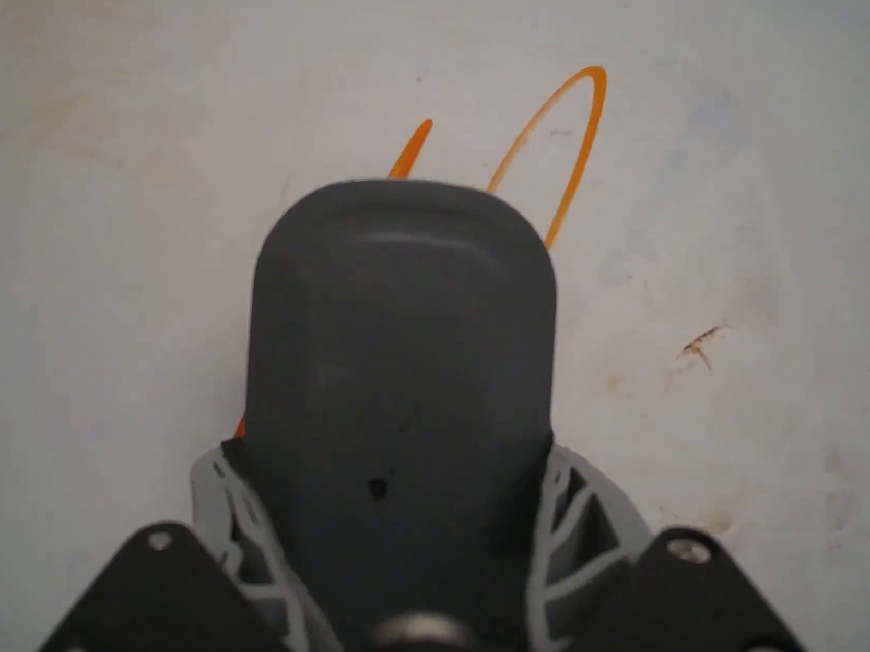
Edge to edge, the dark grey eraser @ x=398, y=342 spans 6 cm.
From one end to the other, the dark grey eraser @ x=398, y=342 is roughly 9 cm.
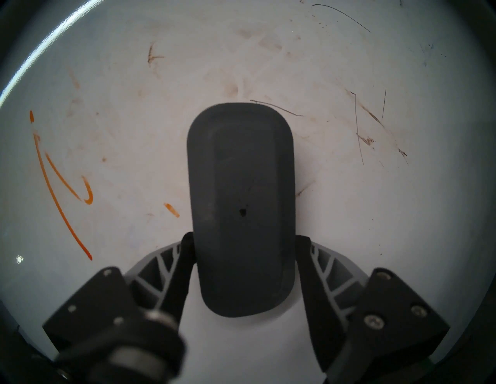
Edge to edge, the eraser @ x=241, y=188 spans 6 cm.
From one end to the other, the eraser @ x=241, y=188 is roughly 12 cm.
